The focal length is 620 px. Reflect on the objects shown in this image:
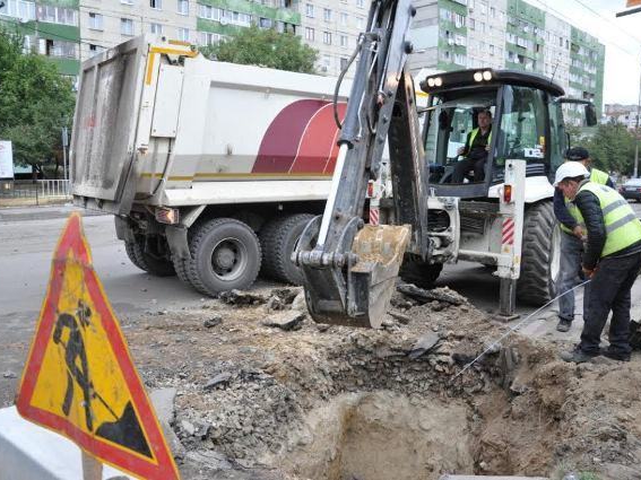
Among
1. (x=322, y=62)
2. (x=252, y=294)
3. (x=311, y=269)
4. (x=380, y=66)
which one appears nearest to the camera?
(x=311, y=269)

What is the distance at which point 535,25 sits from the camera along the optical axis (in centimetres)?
7196

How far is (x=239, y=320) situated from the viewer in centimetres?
593

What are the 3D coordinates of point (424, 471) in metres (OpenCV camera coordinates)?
(0.79, 1.76, 4.68)

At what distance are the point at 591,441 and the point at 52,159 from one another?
100ft

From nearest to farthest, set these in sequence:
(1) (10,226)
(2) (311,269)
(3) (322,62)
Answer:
(2) (311,269) → (1) (10,226) → (3) (322,62)

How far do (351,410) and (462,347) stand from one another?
1064 mm

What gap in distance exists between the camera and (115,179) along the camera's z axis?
7027 mm

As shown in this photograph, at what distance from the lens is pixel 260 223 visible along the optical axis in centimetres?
837

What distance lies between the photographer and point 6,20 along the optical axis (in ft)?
111

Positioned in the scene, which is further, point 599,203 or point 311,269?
point 599,203

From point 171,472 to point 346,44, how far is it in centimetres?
5485

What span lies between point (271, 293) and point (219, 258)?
1208 millimetres

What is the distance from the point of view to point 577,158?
19.6 ft

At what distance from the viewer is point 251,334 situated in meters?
5.41

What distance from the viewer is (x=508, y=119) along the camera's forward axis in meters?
6.89

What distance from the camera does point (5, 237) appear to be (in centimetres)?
1266

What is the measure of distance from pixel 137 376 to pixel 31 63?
31504mm

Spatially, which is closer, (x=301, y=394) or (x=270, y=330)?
(x=301, y=394)

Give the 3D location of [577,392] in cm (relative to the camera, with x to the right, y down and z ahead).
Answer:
(168, 100, 405)

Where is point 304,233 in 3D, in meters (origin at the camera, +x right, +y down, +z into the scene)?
(-0.09, -0.04, 3.52)

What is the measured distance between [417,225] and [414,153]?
71 cm

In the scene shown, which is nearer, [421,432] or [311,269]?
[311,269]
